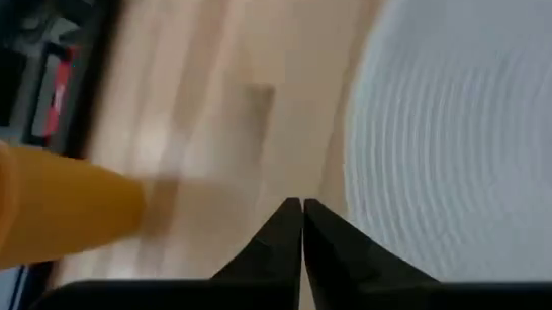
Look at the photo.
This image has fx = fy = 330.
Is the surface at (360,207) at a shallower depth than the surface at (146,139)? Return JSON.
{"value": true}

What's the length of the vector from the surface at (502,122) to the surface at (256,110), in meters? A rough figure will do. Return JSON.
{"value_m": 0.15}

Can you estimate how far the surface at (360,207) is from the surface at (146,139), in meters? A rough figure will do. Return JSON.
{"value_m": 0.19}

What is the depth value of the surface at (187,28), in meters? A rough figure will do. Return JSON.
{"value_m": 0.28}

